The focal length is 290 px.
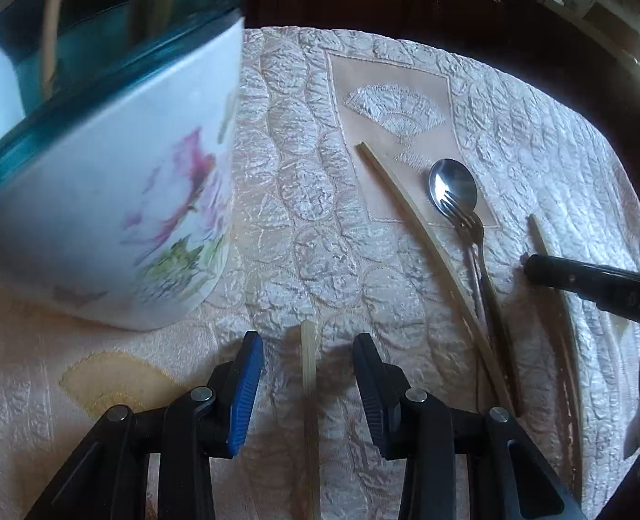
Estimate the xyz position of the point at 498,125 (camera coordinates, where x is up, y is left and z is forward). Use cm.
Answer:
(12.4, -16.3, 20.3)

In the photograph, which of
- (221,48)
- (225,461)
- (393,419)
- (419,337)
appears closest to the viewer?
(221,48)

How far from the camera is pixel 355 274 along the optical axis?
0.460 feet

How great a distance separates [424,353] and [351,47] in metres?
0.209

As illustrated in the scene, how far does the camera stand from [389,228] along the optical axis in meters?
0.155

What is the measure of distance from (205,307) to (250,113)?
124mm

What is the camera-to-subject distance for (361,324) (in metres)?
0.129

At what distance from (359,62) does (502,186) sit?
14.5cm

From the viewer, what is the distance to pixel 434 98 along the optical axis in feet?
0.617

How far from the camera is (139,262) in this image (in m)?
0.061

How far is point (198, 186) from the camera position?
0.065 metres

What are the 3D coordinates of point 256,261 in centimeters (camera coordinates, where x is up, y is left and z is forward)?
(-0.1, 3.1, 13.9)

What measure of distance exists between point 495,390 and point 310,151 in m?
0.175

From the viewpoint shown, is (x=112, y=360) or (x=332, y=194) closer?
(x=112, y=360)

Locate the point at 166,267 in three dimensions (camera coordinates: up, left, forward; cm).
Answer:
(-0.2, 4.4, 7.4)

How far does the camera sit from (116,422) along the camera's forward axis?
5.7cm

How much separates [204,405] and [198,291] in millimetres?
55

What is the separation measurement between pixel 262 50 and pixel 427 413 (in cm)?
21.9

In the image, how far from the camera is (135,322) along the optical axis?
9.5cm

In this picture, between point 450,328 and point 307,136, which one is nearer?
point 450,328

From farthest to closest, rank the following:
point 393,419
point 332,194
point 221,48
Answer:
point 332,194
point 393,419
point 221,48

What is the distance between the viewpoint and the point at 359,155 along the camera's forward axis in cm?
17.2

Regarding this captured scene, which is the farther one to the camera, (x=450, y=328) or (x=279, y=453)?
(x=450, y=328)
